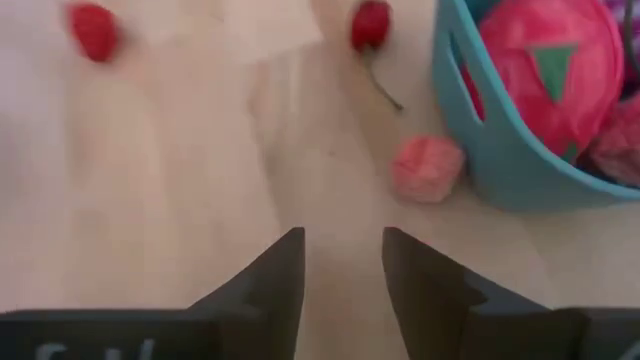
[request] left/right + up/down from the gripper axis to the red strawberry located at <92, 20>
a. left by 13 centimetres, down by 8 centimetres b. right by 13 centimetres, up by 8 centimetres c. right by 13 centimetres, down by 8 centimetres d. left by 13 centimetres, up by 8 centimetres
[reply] d
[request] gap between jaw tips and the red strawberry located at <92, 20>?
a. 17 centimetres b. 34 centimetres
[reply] a
